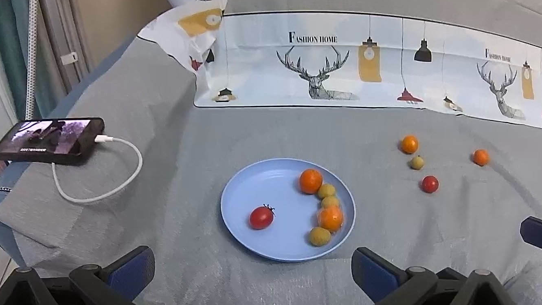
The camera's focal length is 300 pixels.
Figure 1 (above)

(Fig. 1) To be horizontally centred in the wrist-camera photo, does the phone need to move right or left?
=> right
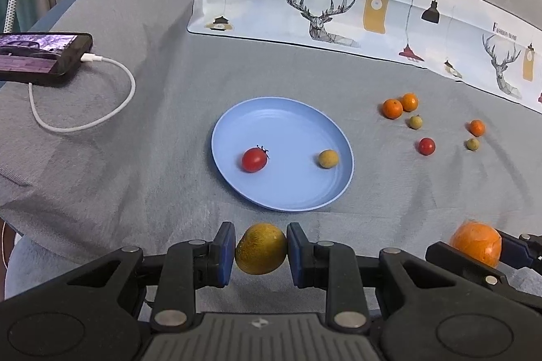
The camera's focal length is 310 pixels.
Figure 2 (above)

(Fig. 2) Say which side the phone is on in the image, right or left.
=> left
